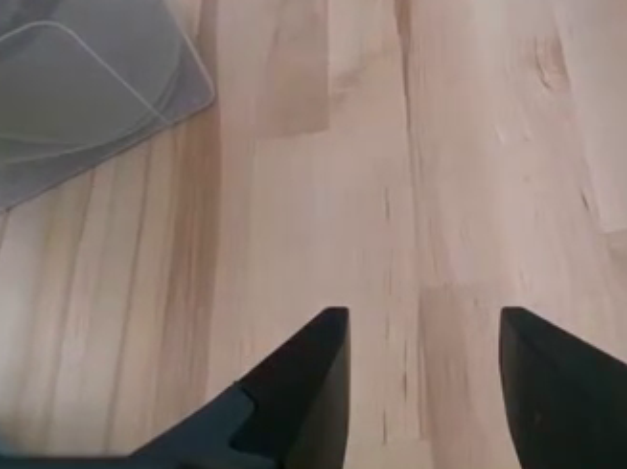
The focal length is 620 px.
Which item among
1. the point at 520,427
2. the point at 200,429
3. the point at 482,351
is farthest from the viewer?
the point at 482,351

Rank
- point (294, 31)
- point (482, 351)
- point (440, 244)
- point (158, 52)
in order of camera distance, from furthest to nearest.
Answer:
point (294, 31), point (158, 52), point (440, 244), point (482, 351)

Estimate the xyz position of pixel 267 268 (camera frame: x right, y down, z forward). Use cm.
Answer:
(-2.4, 1.9, 33.9)

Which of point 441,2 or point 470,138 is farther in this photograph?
point 441,2

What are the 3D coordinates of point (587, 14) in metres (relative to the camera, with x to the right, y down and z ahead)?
(0.163, -0.131, 0.352)

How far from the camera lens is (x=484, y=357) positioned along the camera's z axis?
0.936ft

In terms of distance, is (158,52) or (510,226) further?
(158,52)

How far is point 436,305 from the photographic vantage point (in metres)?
0.303

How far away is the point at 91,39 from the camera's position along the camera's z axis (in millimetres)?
345

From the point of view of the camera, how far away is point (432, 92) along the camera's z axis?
0.359 m

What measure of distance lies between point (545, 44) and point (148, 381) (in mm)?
290

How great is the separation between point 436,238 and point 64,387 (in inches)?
8.36

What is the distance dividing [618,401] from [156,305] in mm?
307

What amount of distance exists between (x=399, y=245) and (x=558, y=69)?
139 millimetres

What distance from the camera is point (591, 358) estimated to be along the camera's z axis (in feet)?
0.261

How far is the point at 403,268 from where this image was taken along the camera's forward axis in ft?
1.038

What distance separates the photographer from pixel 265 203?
0.358m

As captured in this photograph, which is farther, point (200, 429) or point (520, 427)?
point (520, 427)

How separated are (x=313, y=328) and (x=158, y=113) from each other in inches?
12.91

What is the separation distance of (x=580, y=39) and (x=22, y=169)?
1.113 ft

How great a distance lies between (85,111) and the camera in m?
0.372

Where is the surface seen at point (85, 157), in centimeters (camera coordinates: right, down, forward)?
(-14.0, -4.8, 39.9)

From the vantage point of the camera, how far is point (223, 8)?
0.440m
